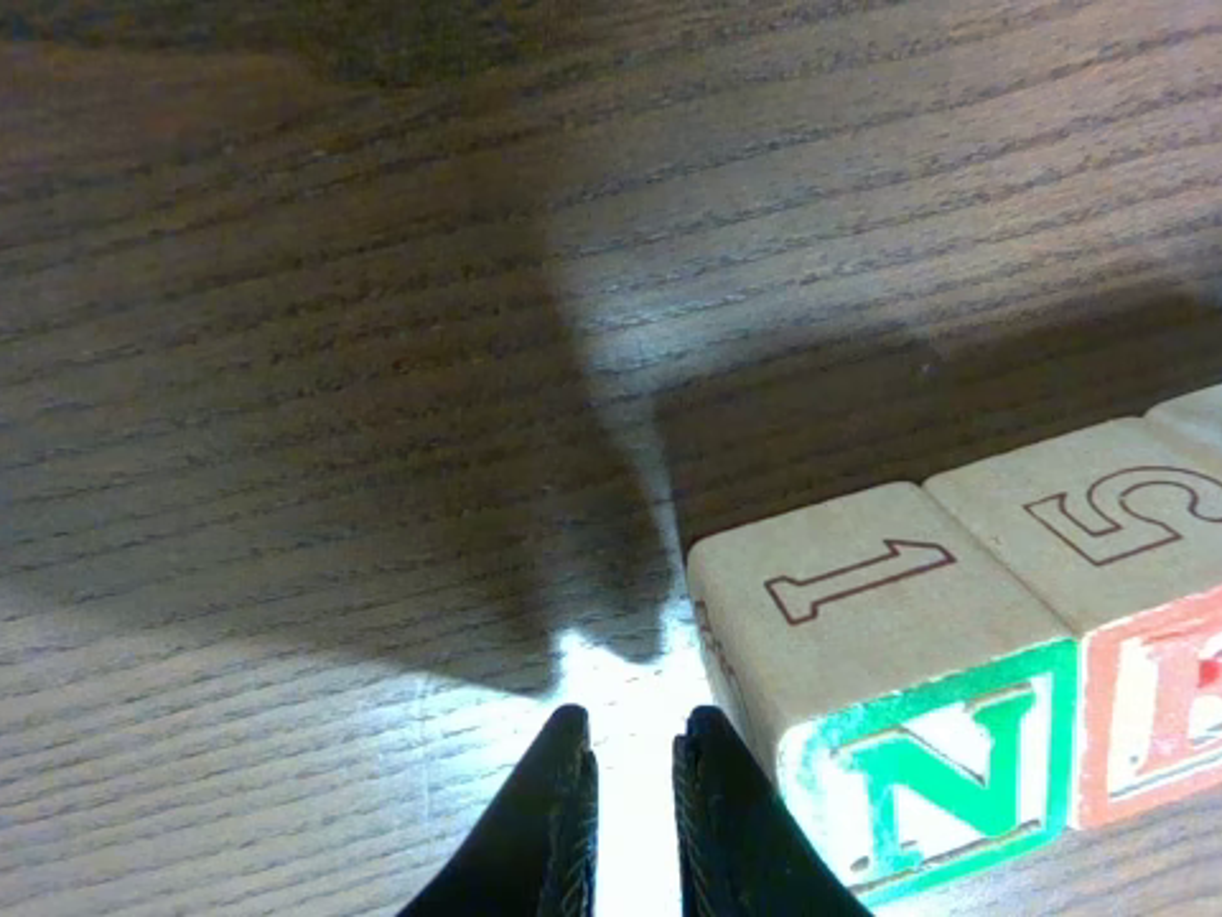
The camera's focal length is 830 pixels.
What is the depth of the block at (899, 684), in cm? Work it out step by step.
True span ≈ 3.1 cm
Endpoints: (747, 736), (1065, 628)
Span in the image = sqrt((1065 - 747)^2 + (736 - 628)^2) = 336 px
Distance from the camera = focal length * true span / span in the image = 830 * 3.1 / 336 = 7.7 cm
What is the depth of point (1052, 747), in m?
0.079
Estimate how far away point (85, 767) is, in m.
0.092
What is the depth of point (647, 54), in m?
0.073
